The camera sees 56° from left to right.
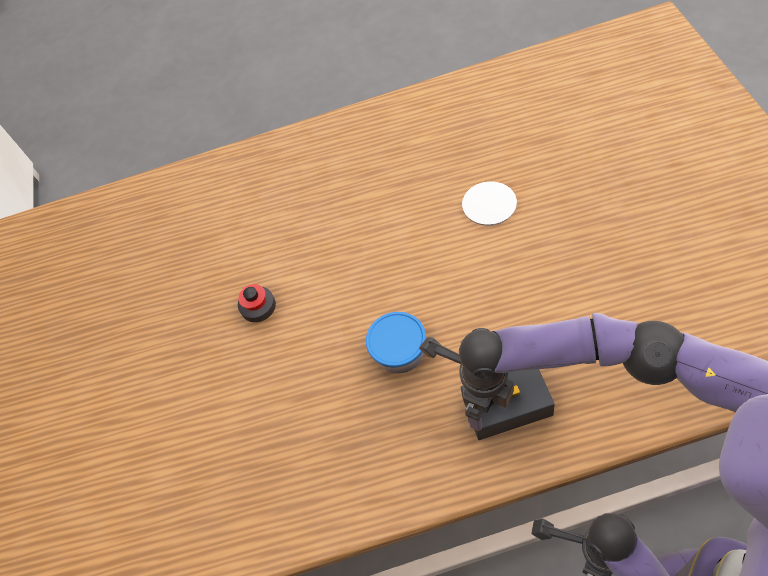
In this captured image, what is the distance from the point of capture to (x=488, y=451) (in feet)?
3.80

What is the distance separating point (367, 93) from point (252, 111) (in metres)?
0.45

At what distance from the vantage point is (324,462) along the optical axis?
3.917 feet

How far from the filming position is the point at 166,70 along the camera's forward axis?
9.741ft

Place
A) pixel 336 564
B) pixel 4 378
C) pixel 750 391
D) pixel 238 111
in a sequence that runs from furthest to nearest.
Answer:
1. pixel 238 111
2. pixel 336 564
3. pixel 4 378
4. pixel 750 391

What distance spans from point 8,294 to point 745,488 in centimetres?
140.6

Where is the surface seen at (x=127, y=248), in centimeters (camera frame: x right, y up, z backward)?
(-53.8, 8.3, -151.0)

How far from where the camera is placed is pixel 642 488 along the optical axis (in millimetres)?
1553

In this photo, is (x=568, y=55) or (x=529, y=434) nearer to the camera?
(x=529, y=434)

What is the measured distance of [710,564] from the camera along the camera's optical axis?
1.23 metres

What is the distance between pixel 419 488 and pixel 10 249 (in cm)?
104.3

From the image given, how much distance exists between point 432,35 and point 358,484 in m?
2.12

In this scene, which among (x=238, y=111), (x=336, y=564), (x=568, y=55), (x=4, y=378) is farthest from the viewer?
(x=238, y=111)

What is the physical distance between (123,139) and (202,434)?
187.7 centimetres

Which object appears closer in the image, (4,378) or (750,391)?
(750,391)

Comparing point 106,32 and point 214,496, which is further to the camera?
point 106,32

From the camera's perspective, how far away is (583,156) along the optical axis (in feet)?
4.74

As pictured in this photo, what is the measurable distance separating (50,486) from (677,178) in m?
1.28

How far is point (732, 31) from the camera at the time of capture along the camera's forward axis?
101.35 inches

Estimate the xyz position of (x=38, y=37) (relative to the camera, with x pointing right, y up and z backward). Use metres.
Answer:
(-1.555, 1.127, -3.237)

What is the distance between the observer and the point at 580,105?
4.977 ft

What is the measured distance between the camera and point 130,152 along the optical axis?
274.5 cm

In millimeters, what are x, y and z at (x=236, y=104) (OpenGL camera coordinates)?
(-572, 712, -2791)
